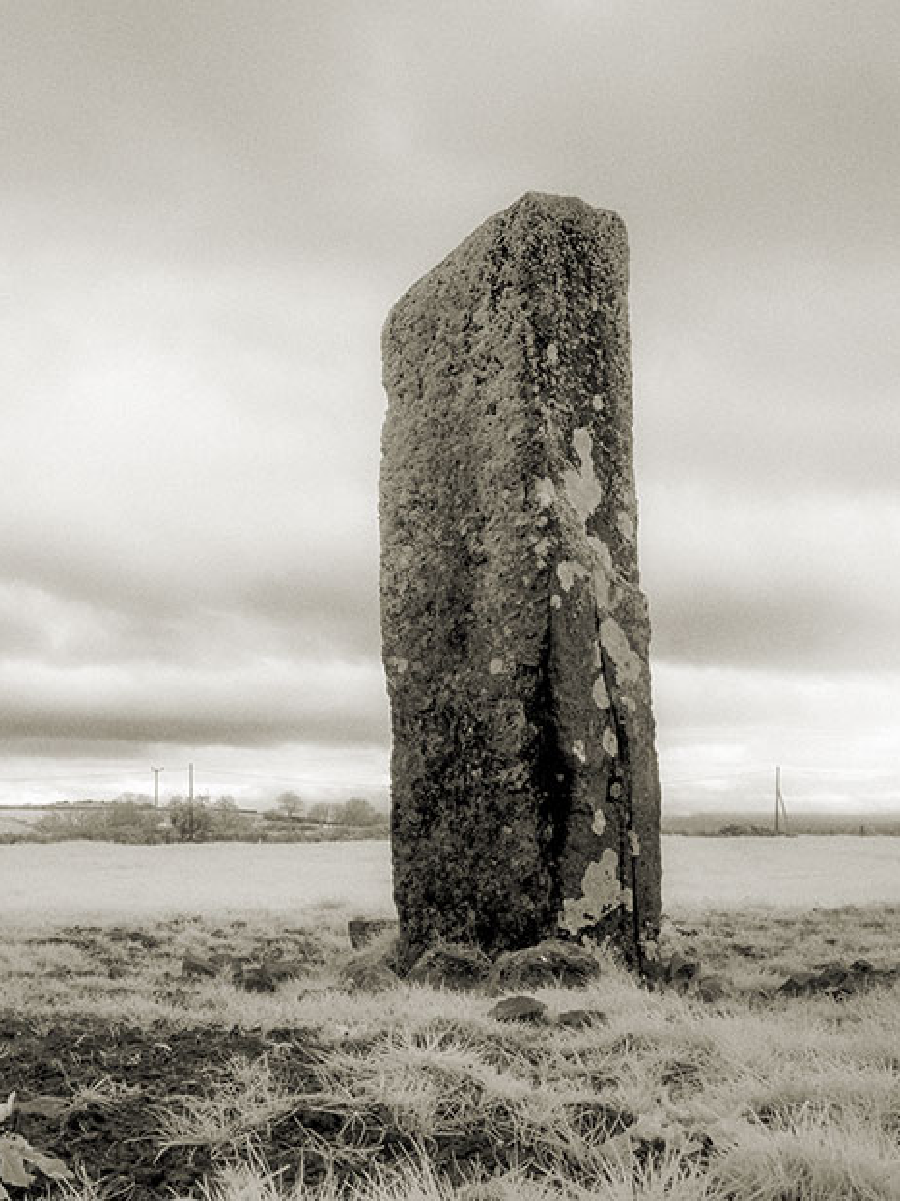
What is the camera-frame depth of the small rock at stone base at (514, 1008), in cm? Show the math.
Edge pixels: (488, 1010), (546, 1014)
True size across the line of sight ≈ 22.4 cm
Size in the image = √((546 − 488)² + (1014 − 1010)²) = 58 px
Focal length ≈ 1180 px
Distance from the camera = focal length × true size / size in the image = 1180 × 22.4 / 58 = 455.7 cm
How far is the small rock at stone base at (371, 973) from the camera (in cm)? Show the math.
Edge pixels: (344, 975), (397, 977)
True size across the line of sight ≈ 27.4 cm
Size in the image = √((397 − 344)² + (977 − 975)²) = 53 px
Distance from the camera = focal length × true size / size in the image = 1180 × 27.4 / 53 = 610.0 cm
